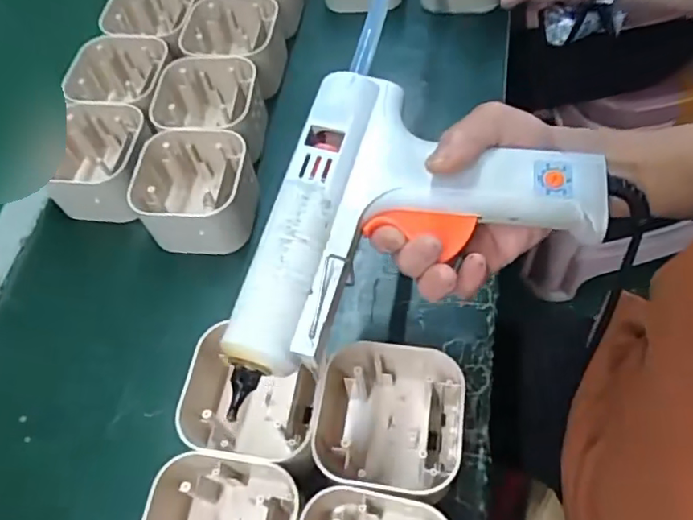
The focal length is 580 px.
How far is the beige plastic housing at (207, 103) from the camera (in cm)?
54.4
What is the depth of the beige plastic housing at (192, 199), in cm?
49.9
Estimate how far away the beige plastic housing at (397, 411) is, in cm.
37.4
